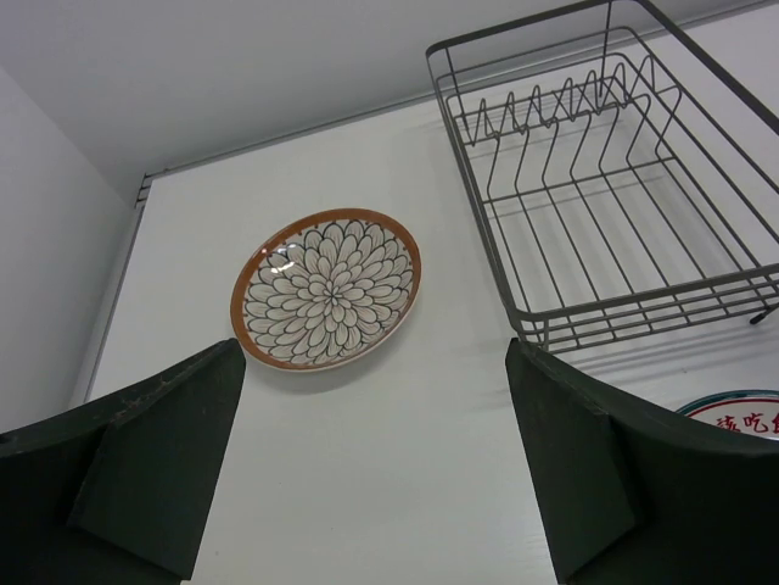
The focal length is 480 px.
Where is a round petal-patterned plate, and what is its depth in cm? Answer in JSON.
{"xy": [331, 285], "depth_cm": 52.2}
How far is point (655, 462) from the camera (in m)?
0.067
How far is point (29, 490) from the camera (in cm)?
6.2
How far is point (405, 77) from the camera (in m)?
0.744
